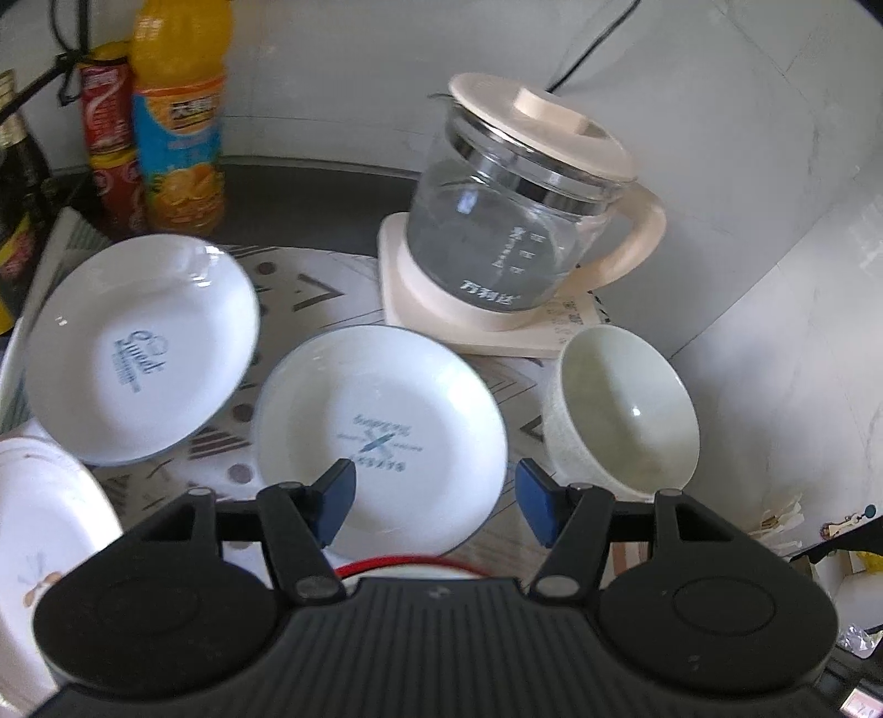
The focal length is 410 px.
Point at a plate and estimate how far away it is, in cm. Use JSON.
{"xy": [381, 397], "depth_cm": 30.8}
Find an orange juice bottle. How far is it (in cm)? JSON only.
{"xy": [182, 68], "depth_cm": 19.2}
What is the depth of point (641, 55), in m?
0.293
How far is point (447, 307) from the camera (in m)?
0.330
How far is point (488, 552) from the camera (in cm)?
27.3
